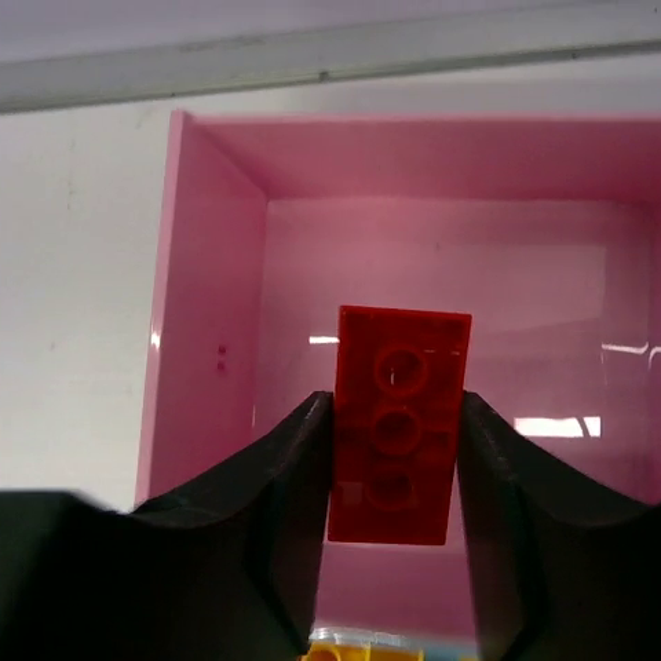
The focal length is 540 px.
* **the pink tray @ <212, 276> approach depth from the gripper tips (millimeters):** 51
* **the flat red brick separation from fingertips (millimeters):** 15
